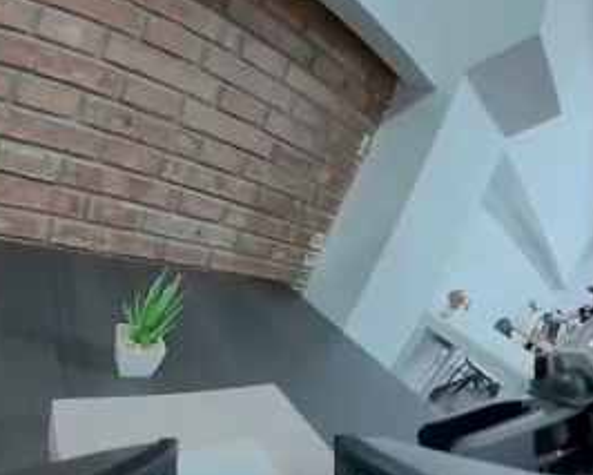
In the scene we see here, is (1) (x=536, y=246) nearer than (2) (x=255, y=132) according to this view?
No

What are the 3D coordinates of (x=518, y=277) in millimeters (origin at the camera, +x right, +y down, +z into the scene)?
(1817, 294, 2525)

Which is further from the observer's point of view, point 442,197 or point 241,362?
point 442,197

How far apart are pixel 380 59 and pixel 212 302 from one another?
0.776 m

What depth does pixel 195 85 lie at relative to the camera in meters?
0.622

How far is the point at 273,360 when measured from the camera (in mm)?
536

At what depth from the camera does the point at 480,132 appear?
952 mm

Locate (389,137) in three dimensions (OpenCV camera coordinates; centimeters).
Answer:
(26.2, -28.4, 93.7)

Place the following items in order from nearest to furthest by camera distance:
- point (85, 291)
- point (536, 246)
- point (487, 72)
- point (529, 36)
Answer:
1. point (85, 291)
2. point (529, 36)
3. point (487, 72)
4. point (536, 246)

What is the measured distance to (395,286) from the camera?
0.970m

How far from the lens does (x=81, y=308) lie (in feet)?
1.375

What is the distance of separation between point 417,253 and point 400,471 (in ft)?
3.168

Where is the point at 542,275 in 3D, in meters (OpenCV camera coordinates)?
(2.549, 0.339, 3.114)

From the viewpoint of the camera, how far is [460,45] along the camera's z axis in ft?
2.684

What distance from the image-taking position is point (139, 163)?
2.006ft

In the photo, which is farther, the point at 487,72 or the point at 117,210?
the point at 487,72

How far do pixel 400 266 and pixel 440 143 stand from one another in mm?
348

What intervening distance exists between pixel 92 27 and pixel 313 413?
72.0 cm

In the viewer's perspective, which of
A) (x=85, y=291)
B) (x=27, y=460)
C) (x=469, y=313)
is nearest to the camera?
(x=27, y=460)

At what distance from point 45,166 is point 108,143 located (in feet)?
0.398

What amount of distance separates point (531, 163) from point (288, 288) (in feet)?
4.083

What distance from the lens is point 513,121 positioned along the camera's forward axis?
0.991 metres

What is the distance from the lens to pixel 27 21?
0.400 metres
